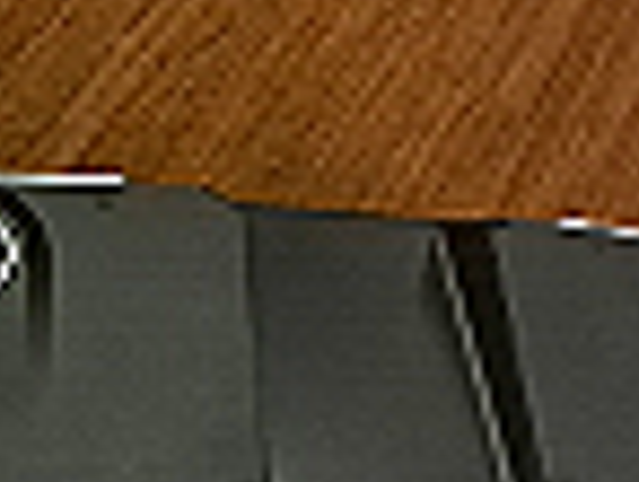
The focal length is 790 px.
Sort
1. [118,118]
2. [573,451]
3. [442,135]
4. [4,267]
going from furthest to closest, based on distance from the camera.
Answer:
[442,135]
[118,118]
[573,451]
[4,267]

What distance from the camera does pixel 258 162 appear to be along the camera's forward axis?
0.85 m

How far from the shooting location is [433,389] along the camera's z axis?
56.0 cm

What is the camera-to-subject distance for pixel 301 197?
853 millimetres

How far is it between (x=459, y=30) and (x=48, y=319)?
2.436 feet

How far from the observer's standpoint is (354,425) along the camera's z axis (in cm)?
52.3

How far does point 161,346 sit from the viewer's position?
448 millimetres

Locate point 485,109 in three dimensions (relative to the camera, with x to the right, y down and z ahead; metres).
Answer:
(0.193, -0.157, 1.010)

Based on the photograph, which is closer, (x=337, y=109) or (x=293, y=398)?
(x=293, y=398)

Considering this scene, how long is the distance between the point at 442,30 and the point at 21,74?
51.6 centimetres

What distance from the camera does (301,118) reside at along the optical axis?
34.93 inches

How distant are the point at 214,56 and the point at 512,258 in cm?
41.9

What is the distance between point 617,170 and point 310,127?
41.8cm

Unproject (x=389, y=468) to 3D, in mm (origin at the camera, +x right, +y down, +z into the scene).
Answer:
(43, 145, 521)

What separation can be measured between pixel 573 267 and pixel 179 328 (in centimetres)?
30.7

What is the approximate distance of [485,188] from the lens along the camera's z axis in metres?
0.98

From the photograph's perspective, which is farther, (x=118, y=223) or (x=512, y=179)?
(x=512, y=179)

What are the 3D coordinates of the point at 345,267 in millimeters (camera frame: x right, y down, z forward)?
(17, 19, 576)

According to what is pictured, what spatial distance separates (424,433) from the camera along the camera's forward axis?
1.780 ft

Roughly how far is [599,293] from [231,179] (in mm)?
368

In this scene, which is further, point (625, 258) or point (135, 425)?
point (625, 258)

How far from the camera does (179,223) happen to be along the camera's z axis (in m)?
0.48

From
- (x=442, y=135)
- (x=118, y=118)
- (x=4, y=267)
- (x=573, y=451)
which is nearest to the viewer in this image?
(x=4, y=267)
